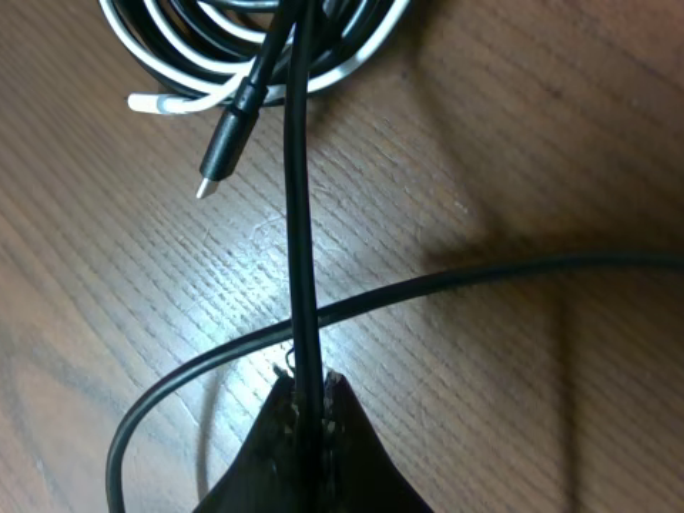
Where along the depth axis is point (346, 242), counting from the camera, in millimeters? The distance between the lens and point (346, 242) is 138mm.
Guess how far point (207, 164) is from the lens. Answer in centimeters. The depth of point (207, 164) is 10.6cm.
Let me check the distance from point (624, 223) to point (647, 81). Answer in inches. In the real scene, point (624, 223) and point (647, 81) are separated by 1.3in, point to point.
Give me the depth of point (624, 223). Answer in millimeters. Point (624, 223) sits 119mm from the camera.
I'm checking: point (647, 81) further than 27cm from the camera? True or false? False.
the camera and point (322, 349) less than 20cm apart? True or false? True.
